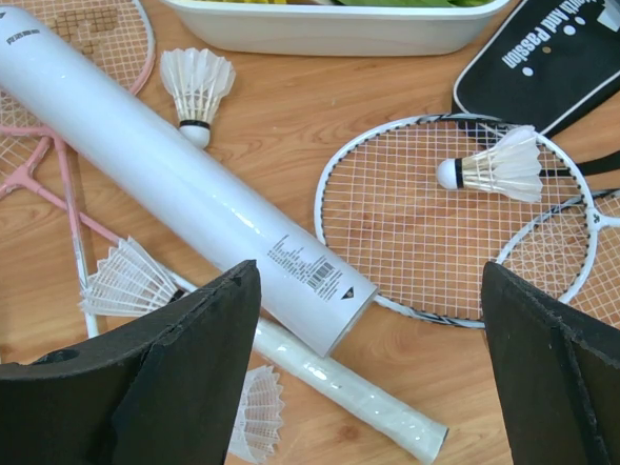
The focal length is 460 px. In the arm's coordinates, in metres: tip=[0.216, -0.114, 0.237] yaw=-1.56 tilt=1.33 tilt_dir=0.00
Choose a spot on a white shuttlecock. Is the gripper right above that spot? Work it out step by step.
White shuttlecock: at (197, 71)
Going straight down, the gripper lands at: (358, 363)
Gap right in the image ≈ -0.148 m
Gap up in the image ≈ 0.239 m
Image right, in the arm's axes = (cos(yaw), sin(yaw)) = (cos(-1.56), sin(-1.56)) = (0.011, -1.000)
Image up, in the arm's axes = (-sin(yaw), cos(yaw)) = (1.000, 0.011)
Move = gap right × image right + gap up × image up = -0.148 × (0.011, -1.000) + 0.239 × (1.000, 0.011) = (0.237, 0.151) m
Target = tip + move = (0.216, -0.114) + (0.237, 0.151) = (0.453, 0.037) m
Length of the move = √(0.237² + 0.151²) = 0.281 m
Lined up (within 0.02 m)? 0.281 ≥ 0.02, so no
